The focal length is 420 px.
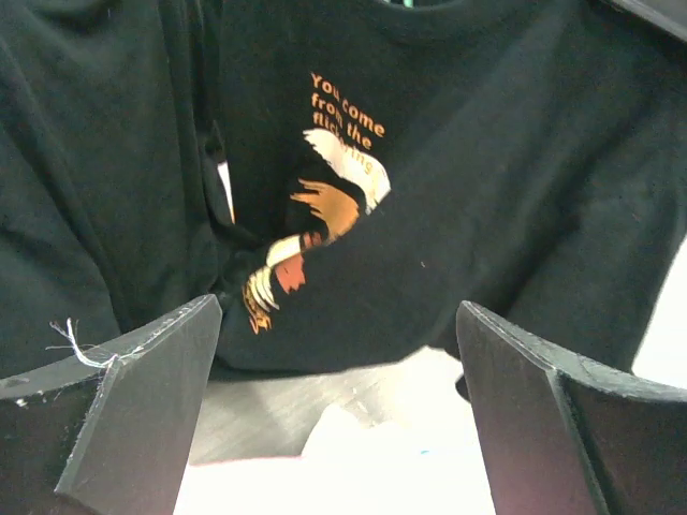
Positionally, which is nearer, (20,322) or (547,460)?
(547,460)

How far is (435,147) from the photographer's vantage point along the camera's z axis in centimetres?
27.9

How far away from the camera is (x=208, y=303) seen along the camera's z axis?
0.138 metres

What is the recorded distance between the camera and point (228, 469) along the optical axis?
34.0 cm

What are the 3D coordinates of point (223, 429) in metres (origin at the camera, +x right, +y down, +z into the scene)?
(-0.148, 0.210, 0.517)

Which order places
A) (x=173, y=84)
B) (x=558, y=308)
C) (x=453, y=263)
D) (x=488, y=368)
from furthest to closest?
(x=173, y=84), (x=453, y=263), (x=558, y=308), (x=488, y=368)

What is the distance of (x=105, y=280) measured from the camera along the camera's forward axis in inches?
13.15

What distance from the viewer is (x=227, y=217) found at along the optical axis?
53.3 cm

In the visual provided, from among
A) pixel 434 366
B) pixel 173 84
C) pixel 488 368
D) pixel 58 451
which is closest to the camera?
pixel 58 451

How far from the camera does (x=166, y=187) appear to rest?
0.435 meters

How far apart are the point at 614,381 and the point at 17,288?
0.318 metres

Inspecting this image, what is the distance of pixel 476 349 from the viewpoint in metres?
0.129

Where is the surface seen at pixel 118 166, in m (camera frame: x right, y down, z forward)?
(-0.199, -0.082, 0.369)

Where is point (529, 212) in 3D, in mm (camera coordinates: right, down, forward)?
(117, -29, 263)

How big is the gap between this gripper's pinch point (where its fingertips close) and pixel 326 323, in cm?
22.5

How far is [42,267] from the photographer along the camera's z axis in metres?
0.285

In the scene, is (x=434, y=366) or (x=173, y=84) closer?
(x=173, y=84)

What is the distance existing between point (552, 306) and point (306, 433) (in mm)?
366

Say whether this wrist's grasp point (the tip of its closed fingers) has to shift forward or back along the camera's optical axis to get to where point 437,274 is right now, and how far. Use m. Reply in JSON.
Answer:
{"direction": "forward", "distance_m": 0.153}

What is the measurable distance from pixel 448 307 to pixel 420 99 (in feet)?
0.486

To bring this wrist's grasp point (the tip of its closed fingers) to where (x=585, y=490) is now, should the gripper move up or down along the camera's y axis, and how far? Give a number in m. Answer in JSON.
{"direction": "down", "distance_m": 0.024}

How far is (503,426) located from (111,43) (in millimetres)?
379

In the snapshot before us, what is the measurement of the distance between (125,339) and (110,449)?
2.8 cm

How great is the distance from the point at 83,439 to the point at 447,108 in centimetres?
26.3

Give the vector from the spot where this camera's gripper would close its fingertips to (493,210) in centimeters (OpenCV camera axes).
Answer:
(9.9, -4.9, 12.2)

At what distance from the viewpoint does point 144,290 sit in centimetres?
42.7

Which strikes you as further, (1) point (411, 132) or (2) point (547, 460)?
(1) point (411, 132)
